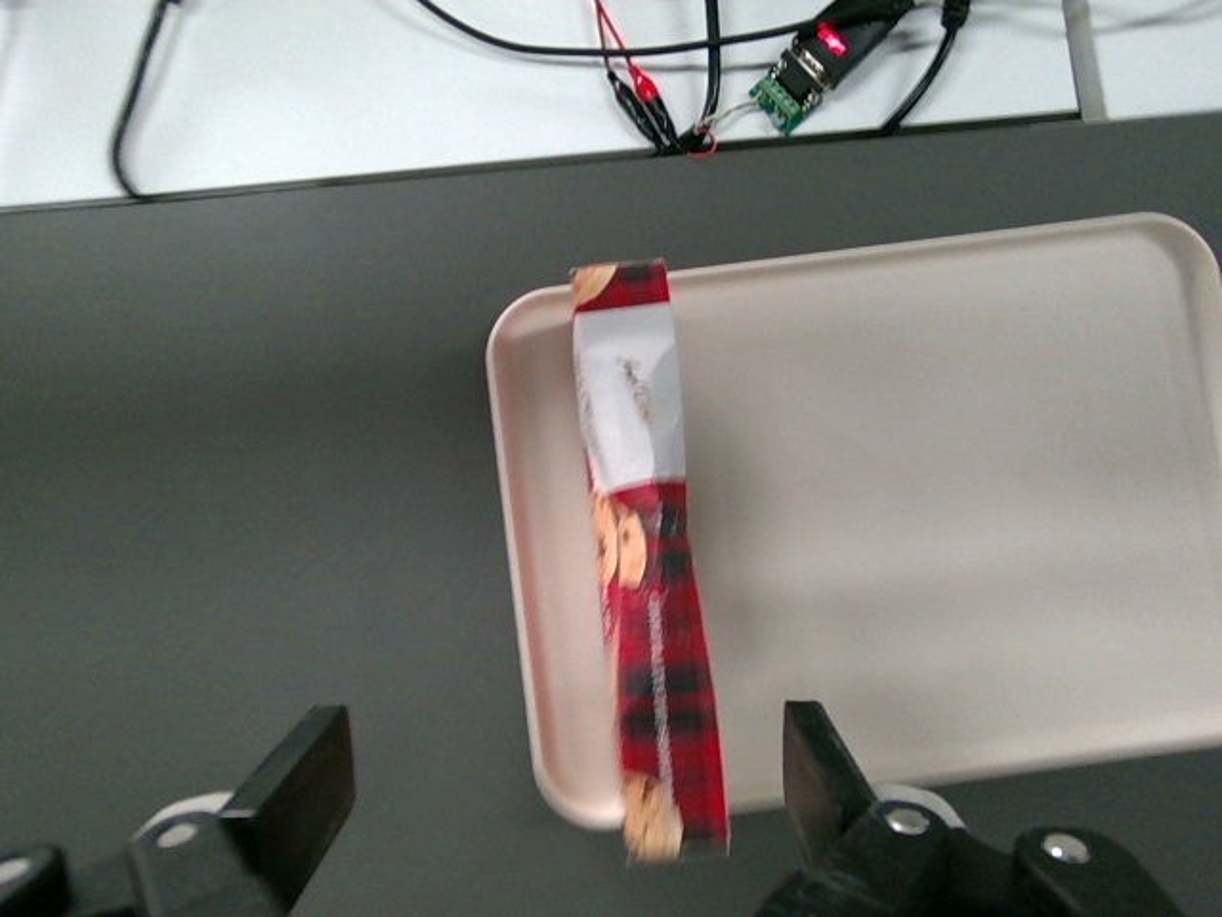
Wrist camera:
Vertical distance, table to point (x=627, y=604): 9.9 centimeters
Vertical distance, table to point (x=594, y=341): 9.7 centimeters
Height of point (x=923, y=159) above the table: 0.0 centimeters
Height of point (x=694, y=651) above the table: 10.2 centimeters
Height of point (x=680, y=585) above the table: 10.1 centimeters
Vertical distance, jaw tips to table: 19.0 centimeters
